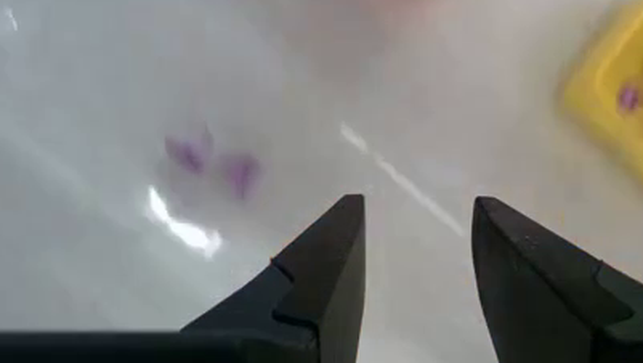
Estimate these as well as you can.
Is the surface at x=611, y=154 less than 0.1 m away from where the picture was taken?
no

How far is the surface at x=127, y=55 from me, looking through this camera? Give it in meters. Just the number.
0.292

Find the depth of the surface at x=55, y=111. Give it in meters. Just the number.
0.289

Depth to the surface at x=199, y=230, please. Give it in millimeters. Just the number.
302

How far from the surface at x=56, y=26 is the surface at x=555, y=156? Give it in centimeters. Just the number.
30.3

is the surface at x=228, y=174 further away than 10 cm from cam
yes

